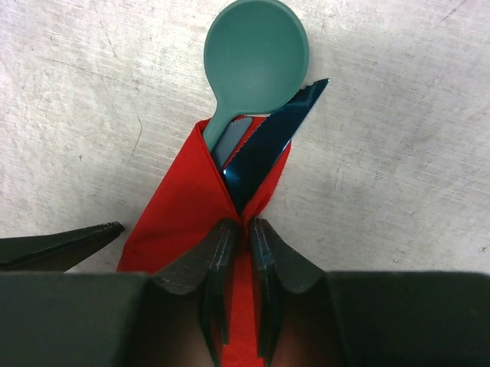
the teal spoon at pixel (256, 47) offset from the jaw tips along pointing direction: 3.1 centimeters
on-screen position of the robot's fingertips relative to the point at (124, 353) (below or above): above
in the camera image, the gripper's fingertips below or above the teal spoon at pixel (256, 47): below
